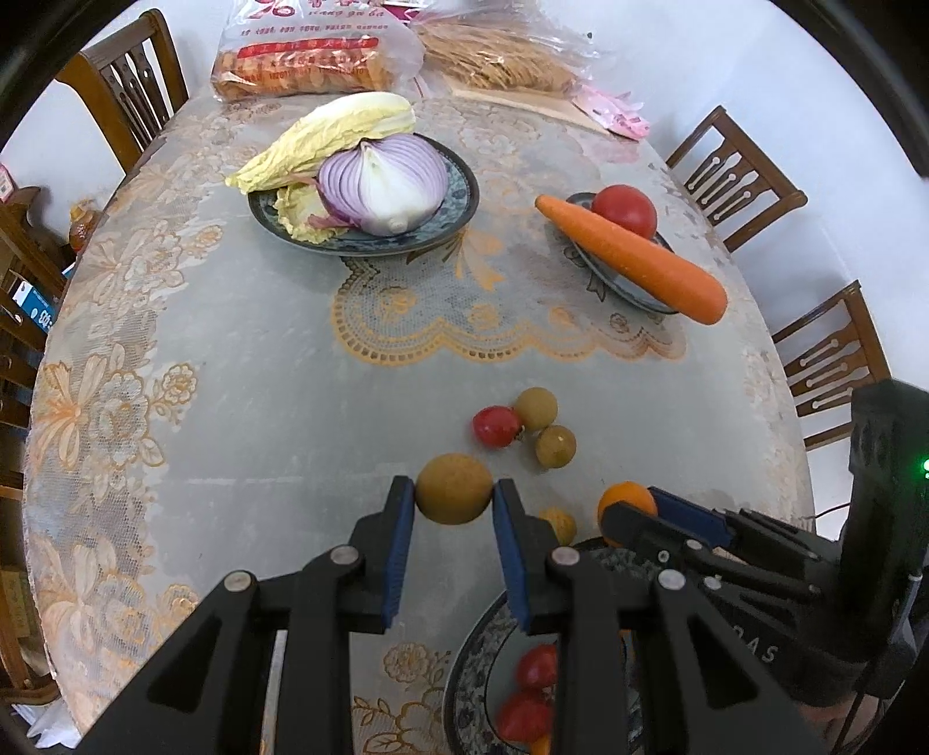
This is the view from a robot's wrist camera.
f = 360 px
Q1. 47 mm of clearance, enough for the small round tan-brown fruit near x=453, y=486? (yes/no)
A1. Yes

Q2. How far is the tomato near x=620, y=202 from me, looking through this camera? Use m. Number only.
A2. 0.25

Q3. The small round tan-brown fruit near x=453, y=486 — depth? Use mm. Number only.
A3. 113

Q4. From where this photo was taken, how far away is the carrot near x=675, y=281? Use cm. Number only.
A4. 23

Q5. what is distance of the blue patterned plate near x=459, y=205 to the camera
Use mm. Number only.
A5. 243

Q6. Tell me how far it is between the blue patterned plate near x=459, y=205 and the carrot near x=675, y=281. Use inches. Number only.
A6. 7

